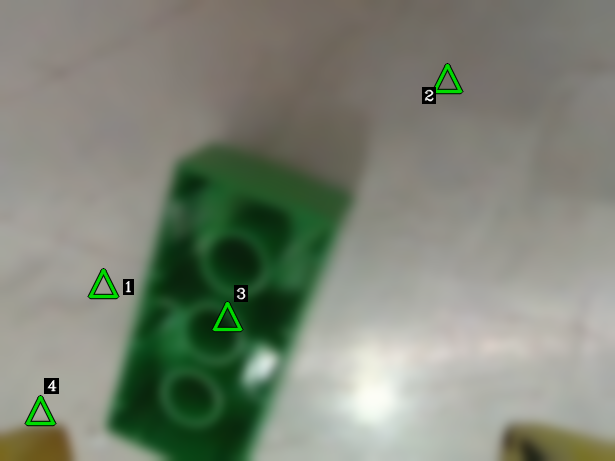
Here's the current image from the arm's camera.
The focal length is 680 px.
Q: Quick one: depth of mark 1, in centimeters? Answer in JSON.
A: {"answer_cm": 15.9}
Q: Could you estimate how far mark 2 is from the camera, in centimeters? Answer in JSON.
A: {"answer_cm": 12.8}
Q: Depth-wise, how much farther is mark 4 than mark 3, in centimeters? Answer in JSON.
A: {"answer_cm": 4.7}
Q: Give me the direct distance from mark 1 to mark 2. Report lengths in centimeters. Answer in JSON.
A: {"answer_cm": 9.1}
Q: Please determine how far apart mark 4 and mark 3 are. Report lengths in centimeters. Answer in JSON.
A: {"answer_cm": 7.9}
